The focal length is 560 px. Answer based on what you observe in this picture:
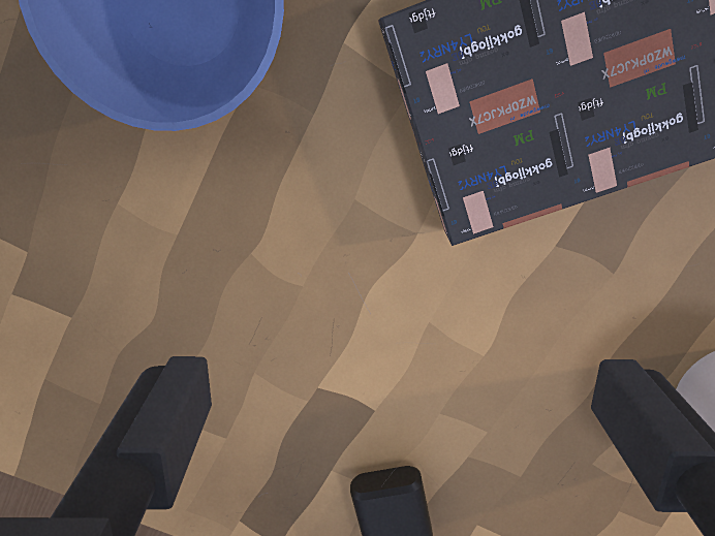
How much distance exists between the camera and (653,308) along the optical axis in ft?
0.89

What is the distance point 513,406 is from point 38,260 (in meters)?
0.24

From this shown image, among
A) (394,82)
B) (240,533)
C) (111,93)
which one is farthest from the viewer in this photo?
(240,533)

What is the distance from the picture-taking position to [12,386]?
285mm

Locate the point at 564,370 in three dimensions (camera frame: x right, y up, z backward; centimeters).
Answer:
(10.6, -5.2, -28.4)

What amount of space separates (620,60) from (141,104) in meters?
0.18

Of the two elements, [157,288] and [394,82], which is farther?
[157,288]

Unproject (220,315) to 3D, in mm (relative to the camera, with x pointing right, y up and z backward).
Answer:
(-67, -23, -271)

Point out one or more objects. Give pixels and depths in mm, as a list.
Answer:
- charger (392, 507): 291 mm
- box (558, 94): 212 mm
- bowl (157, 48): 222 mm

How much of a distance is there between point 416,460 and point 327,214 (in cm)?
14.7

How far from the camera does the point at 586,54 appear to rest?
20.7cm

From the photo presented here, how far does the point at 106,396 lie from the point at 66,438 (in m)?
0.04

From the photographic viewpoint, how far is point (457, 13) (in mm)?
201

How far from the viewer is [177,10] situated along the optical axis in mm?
217

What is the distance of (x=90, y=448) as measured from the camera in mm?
300

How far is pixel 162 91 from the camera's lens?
21.8cm

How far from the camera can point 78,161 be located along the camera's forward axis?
242 millimetres
